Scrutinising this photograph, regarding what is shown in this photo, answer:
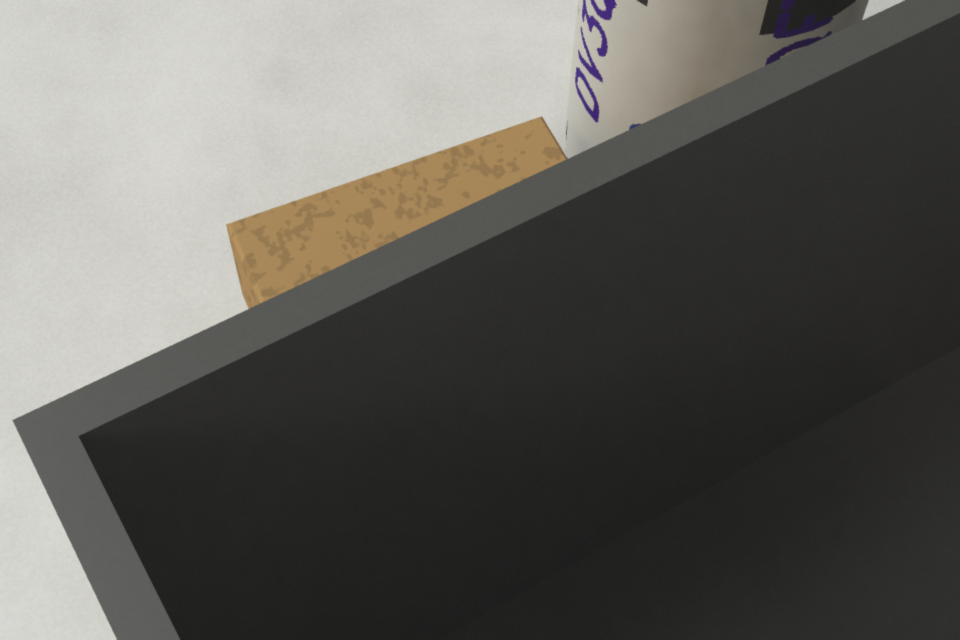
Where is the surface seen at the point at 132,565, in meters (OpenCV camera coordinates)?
(-0.033, 0.023, 0.135)

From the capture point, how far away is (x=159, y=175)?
30.9cm

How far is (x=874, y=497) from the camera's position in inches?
10.56

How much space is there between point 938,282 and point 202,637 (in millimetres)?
137

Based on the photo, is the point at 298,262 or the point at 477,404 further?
the point at 298,262

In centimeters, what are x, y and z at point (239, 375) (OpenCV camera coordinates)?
(-2.5, 0.6, 14.9)

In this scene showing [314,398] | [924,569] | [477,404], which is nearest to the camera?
[314,398]

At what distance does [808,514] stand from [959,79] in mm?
103

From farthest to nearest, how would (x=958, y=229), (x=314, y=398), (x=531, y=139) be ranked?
(x=531, y=139), (x=958, y=229), (x=314, y=398)

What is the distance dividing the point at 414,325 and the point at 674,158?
0.035 meters

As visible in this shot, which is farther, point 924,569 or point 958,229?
point 924,569

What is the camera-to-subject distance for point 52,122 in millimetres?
316

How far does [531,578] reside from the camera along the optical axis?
254 millimetres

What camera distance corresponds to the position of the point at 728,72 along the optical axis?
25.2 cm

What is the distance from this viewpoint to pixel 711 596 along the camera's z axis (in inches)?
10.14

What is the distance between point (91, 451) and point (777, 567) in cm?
15.1

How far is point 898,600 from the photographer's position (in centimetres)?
25.8

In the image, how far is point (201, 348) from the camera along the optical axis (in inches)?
5.81

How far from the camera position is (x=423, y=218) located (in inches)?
10.70

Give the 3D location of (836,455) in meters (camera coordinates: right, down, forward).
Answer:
(0.067, 0.026, 0.273)

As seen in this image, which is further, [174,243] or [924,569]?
[174,243]

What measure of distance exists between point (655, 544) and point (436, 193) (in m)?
0.077

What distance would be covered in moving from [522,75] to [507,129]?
0.046 m
